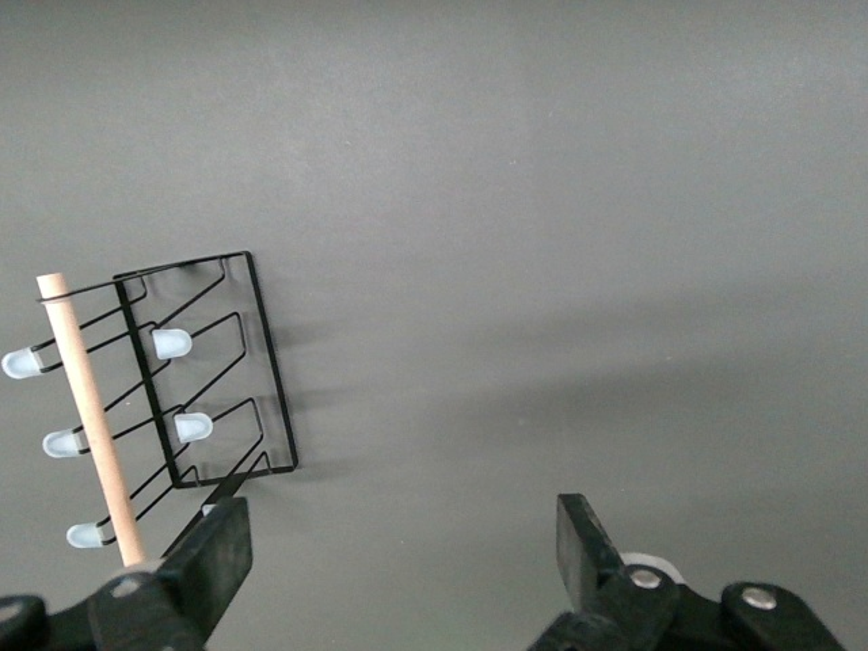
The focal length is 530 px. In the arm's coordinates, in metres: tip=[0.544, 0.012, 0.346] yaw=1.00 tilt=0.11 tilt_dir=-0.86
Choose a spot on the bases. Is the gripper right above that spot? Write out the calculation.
Bases: at (194, 427)
Spot straight below the gripper: (438, 327)
Error right in the picture ≈ -0.173 m
Error up in the picture ≈ -0.043 m
Picture right, in the arm's axes = (cos(yaw), sin(yaw)) = (cos(1.00), sin(1.00)) = (0.540, 0.841)
Picture up, in the arm's axes = (-sin(yaw), cos(yaw)) = (-0.841, 0.540)
Move = error right × picture right + error up × picture up = -0.173 × (0.540, 0.841) + (-0.043) × (-0.841, 0.540) = (-0.057, -0.169) m
Target = tip + move = (0.544, 0.012) + (-0.057, -0.169) = (0.487, -0.157) m
Distance to move = √((-0.057)² + (-0.169)²) = 0.178 m
Lined up (within 0.02 m)? 0.178 ≥ 0.02, so no
